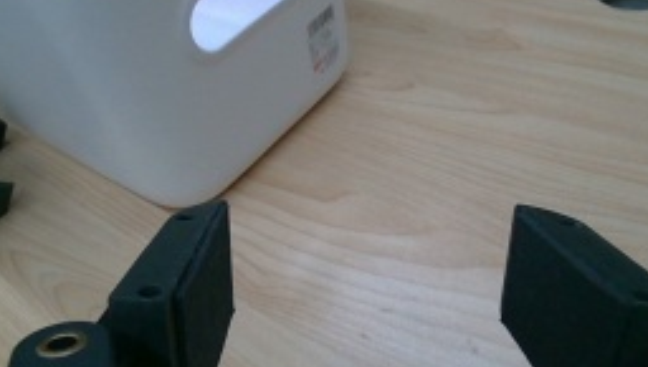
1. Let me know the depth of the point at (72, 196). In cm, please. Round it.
34 centimeters.
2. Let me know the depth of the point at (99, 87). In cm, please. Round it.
24 centimeters.
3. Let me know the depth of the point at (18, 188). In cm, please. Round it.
35 centimeters.
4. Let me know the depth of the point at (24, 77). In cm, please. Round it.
29 centimeters.
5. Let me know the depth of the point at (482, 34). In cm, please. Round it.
39 centimeters.
